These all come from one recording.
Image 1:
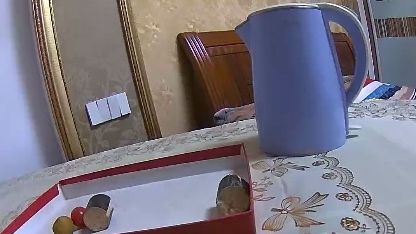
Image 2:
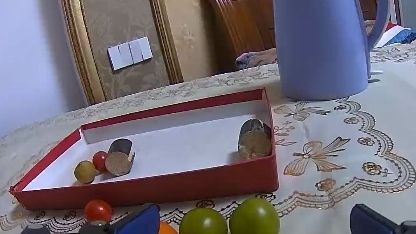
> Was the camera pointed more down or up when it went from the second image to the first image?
Up
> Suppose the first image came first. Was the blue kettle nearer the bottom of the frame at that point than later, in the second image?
Yes
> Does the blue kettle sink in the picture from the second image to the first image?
Yes
